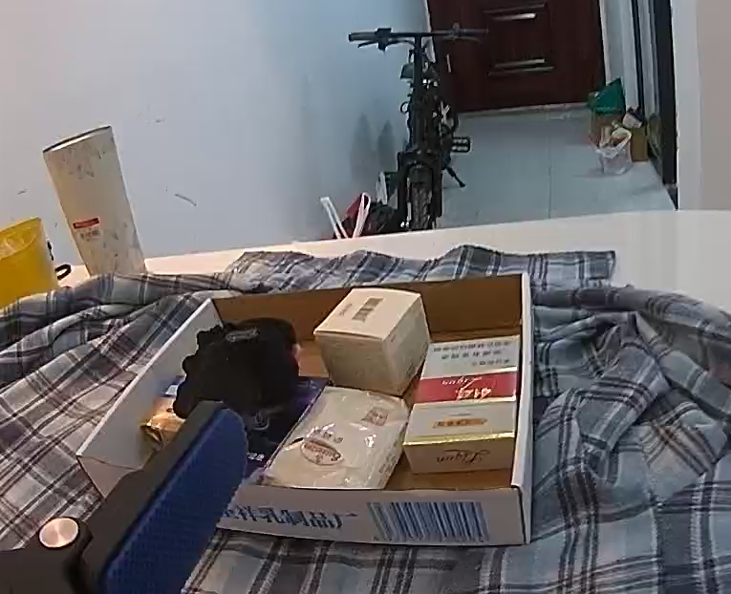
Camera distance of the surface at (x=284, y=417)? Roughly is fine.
about 13 in
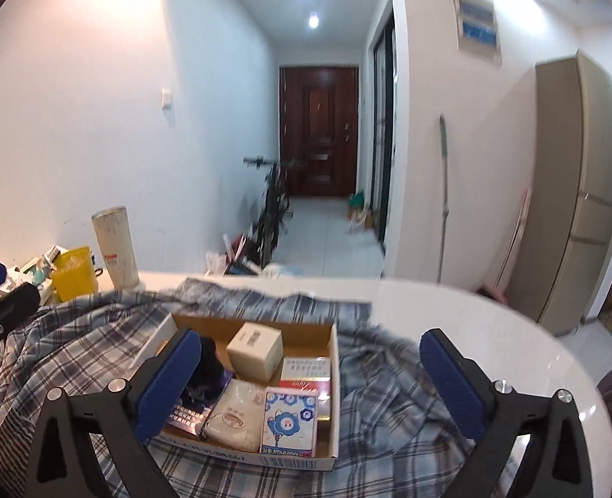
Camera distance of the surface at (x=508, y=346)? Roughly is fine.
about 12 in
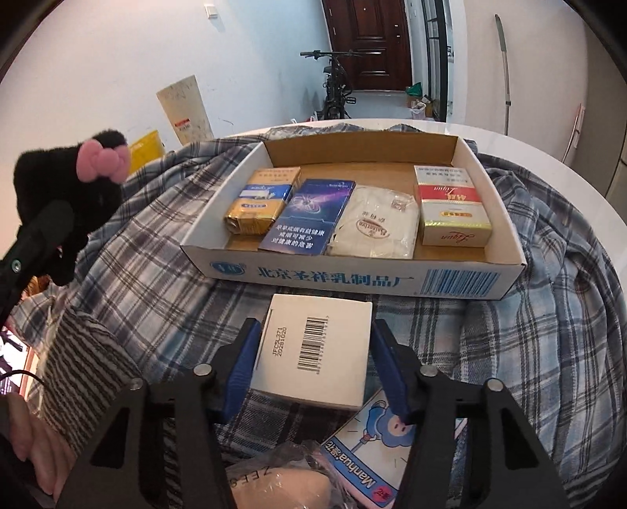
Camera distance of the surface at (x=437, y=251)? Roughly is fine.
about 6 in
